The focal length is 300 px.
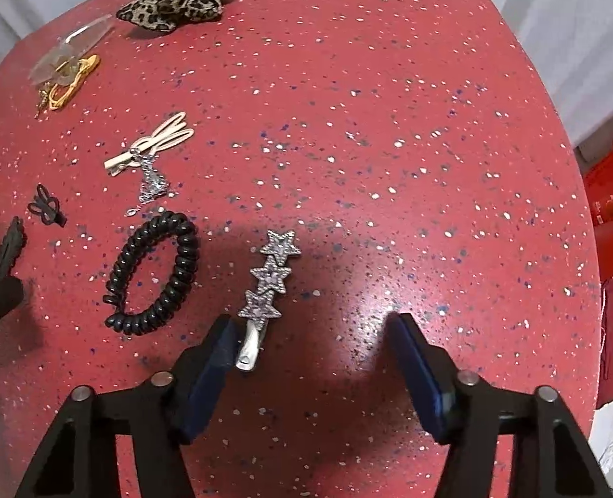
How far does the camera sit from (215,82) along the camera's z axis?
15.2 cm

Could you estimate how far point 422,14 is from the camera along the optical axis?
0.556 ft

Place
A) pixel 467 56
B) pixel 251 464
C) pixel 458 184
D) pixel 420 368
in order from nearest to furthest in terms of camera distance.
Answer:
pixel 420 368
pixel 251 464
pixel 458 184
pixel 467 56

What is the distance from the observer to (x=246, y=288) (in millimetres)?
126

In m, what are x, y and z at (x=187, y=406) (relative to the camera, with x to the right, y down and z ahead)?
(-0.030, 0.039, 0.063)

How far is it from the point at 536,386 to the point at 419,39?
0.233 m

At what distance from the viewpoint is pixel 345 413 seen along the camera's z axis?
113 mm

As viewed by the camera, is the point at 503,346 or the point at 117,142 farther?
the point at 117,142

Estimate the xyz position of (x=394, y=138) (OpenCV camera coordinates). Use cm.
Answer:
(4.5, -5.7, 14.1)

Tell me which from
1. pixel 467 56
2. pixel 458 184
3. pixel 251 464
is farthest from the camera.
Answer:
pixel 467 56

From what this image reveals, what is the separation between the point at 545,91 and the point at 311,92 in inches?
7.58

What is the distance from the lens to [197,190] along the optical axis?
13.6 cm

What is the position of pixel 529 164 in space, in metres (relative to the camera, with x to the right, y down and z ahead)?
(0.137, -0.052, 0.139)

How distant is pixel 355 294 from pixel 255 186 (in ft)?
0.218

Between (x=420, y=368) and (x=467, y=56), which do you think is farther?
(x=467, y=56)

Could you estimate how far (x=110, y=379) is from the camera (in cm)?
11.6

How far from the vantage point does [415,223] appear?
131mm

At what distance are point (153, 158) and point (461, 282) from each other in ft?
0.551

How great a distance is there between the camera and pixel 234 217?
132mm

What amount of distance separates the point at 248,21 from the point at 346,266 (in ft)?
0.611

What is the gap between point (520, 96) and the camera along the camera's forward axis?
0.498 ft

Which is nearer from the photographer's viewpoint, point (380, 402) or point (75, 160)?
point (380, 402)

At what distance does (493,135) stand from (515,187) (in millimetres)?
35
